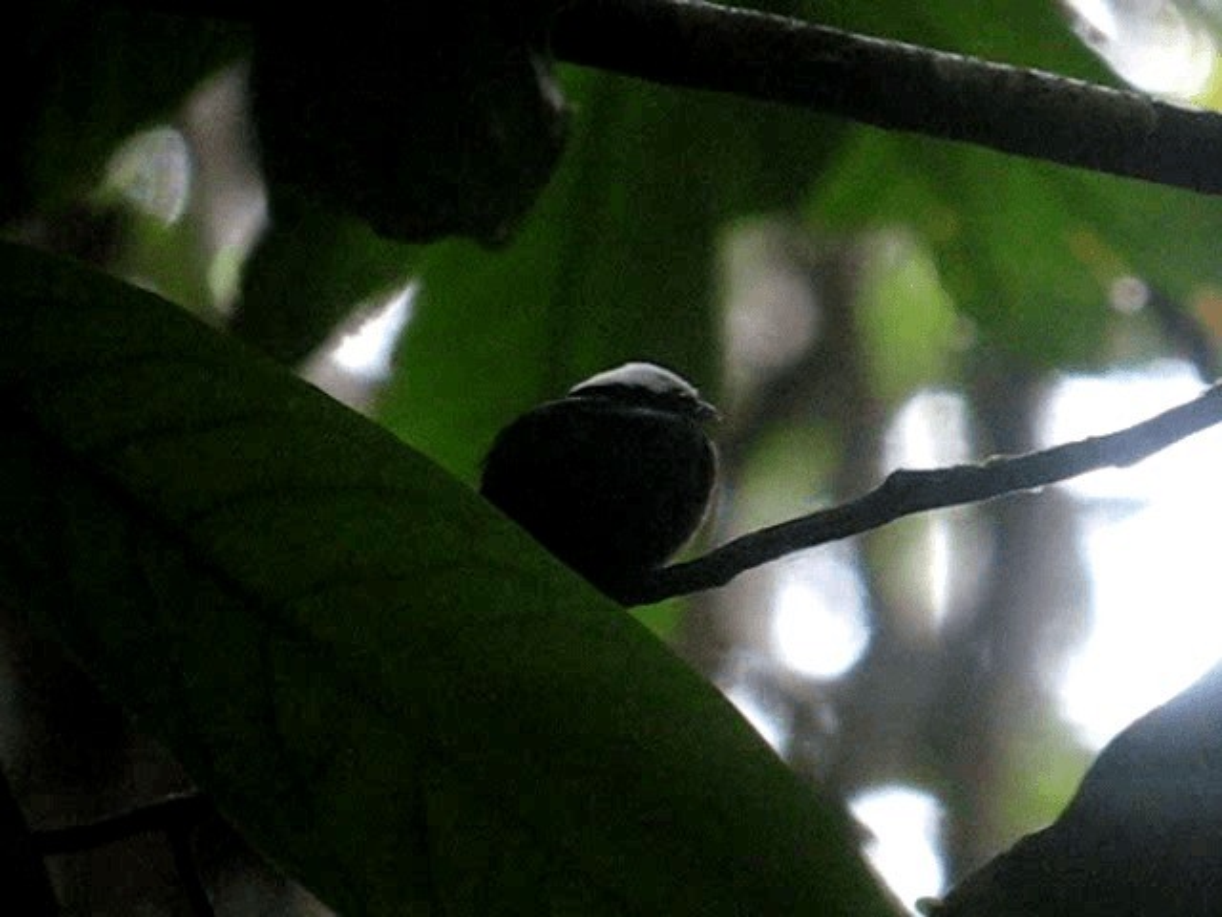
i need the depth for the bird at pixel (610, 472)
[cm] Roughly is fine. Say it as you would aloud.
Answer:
sixty-four centimetres
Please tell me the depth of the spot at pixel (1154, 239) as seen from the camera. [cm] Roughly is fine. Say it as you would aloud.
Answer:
eighty-five centimetres
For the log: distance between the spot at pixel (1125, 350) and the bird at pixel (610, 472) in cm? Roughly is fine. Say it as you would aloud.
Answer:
thirty-one centimetres
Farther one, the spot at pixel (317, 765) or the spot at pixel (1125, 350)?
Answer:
the spot at pixel (1125, 350)
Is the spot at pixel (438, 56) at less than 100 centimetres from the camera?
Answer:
yes
